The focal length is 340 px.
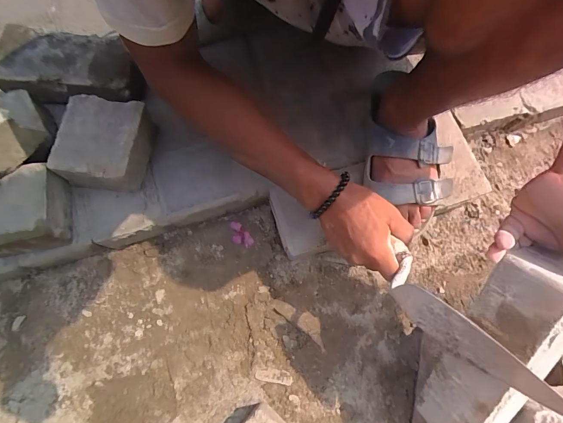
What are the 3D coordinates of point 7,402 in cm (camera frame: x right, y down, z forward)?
(-38.2, 26.6, 47.0)

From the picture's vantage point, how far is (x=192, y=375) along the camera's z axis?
489 mm

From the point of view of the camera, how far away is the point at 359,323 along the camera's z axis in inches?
20.18

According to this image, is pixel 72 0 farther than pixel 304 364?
Yes

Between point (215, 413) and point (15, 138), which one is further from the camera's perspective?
point (215, 413)

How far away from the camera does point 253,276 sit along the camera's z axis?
1.730 feet

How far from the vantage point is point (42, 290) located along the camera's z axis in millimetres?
511

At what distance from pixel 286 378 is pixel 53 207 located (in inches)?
15.52

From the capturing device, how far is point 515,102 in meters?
0.548

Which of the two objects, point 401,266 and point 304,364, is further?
point 304,364

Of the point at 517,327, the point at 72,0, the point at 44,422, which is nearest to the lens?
the point at 517,327

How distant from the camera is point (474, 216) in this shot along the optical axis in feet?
1.793

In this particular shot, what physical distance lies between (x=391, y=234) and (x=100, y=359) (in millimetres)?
443

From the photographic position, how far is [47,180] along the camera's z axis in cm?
43.9

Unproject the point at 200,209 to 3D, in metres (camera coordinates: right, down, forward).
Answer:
(-0.120, -0.003, 0.497)

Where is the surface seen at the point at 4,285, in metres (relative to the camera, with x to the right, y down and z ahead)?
(-0.411, 0.110, 0.502)

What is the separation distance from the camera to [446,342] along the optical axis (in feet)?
1.066

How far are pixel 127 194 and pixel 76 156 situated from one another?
0.272 feet

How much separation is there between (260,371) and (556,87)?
0.655 meters

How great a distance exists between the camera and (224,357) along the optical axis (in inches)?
19.44

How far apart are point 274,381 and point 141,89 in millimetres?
467

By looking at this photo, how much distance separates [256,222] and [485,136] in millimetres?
420

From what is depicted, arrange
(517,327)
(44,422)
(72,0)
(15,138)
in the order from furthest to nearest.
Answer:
1. (72,0)
2. (44,422)
3. (15,138)
4. (517,327)
